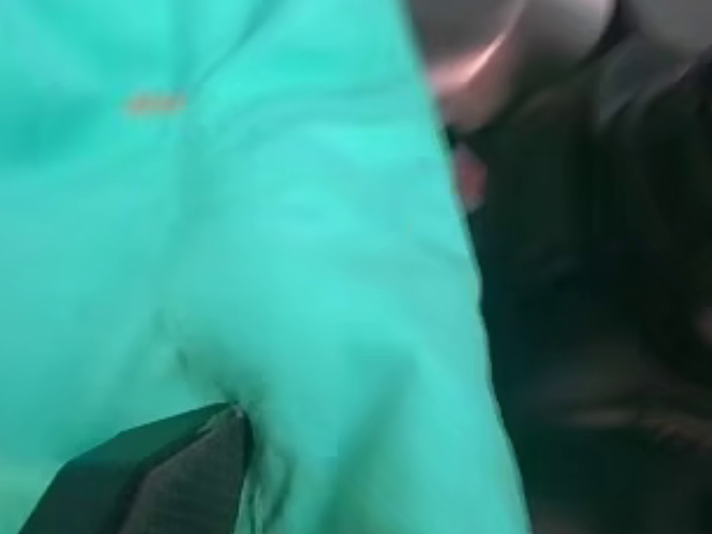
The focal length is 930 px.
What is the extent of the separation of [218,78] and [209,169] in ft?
0.045

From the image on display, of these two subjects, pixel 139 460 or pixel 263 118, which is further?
pixel 263 118

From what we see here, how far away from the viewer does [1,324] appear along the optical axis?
0.109m

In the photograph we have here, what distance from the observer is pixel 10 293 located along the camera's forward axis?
0.111m

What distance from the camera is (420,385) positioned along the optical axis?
0.100 m

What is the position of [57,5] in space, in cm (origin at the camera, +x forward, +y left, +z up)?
(12.4, 3.7, 3.2)

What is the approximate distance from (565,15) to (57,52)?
25.3 centimetres

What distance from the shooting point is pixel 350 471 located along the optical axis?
0.321ft

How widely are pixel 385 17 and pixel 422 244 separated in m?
0.037

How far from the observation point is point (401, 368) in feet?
0.331

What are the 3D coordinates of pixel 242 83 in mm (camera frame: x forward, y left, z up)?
(121, 14, 23)

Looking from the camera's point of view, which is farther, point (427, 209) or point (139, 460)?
point (427, 209)

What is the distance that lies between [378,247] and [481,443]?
2.6cm

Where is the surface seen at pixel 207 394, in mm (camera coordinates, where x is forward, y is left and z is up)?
(107, 17, -15)

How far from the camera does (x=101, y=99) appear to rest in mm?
122

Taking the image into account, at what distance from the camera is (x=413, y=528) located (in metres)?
0.093

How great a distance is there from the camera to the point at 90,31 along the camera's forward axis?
124 millimetres

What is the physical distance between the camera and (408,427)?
98mm
